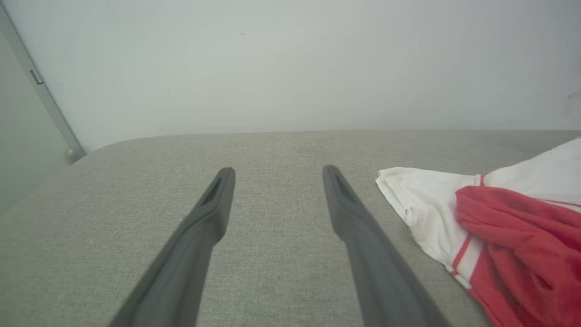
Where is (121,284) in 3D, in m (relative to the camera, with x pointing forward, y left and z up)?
(0.176, 0.138, -0.106)

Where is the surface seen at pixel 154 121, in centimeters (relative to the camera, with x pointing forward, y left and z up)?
(61.3, 37.8, 9.8)

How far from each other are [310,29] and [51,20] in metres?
0.606

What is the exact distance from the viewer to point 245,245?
20.3 centimetres

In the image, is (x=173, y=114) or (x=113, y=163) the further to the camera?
(x=173, y=114)

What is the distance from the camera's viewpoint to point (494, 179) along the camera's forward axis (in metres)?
0.230

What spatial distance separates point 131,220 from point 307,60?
1.522ft

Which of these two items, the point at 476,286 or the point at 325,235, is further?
the point at 325,235

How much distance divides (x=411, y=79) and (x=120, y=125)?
794mm

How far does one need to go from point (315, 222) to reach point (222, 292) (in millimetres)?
101

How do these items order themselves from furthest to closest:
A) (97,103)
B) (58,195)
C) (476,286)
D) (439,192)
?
(97,103), (58,195), (439,192), (476,286)

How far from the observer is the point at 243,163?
1.053ft

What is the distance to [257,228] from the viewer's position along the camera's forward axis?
0.218m

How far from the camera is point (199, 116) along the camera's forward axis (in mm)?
601

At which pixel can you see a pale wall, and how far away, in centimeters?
[290, 64], 52.6 centimeters

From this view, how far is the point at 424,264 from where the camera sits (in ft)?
0.596

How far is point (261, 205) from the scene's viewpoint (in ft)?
0.803

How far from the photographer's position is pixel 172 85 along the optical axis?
1.832ft
